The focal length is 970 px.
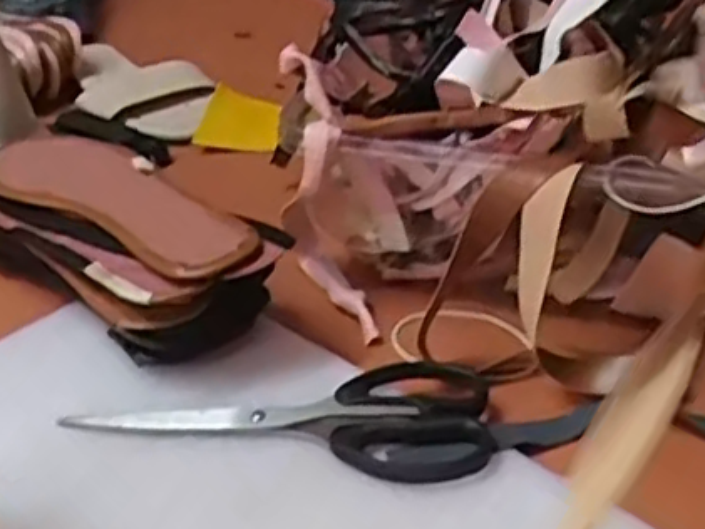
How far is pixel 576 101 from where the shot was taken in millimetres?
422

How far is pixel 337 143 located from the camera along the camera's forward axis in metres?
0.497

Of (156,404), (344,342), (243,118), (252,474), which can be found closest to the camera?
(252,474)

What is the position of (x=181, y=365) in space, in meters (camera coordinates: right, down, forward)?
(-0.088, 0.052, 0.497)

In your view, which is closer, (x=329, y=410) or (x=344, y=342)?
(x=329, y=410)

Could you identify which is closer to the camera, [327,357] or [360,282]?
[327,357]

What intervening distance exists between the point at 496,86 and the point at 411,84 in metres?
0.131

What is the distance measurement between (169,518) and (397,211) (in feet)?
0.693

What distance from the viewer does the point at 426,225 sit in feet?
1.787

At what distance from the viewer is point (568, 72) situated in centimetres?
42.9

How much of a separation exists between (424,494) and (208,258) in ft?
0.498

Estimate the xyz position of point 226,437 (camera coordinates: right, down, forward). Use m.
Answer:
(-0.059, 0.081, 0.451)

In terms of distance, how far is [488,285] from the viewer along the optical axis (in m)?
0.545

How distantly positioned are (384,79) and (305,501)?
0.267 metres

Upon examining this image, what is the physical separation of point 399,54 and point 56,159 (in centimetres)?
22.2

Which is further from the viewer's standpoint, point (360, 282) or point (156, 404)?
point (360, 282)

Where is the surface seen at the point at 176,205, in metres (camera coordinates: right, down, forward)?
(-0.094, -0.032, 0.516)

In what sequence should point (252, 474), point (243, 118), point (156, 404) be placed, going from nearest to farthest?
point (252, 474) → point (156, 404) → point (243, 118)

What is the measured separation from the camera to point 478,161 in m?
0.474

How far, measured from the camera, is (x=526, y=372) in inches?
18.85

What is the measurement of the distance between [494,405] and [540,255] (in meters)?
0.080

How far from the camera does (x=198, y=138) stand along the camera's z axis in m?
0.719

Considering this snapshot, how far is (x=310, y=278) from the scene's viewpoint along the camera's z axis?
1.881 feet
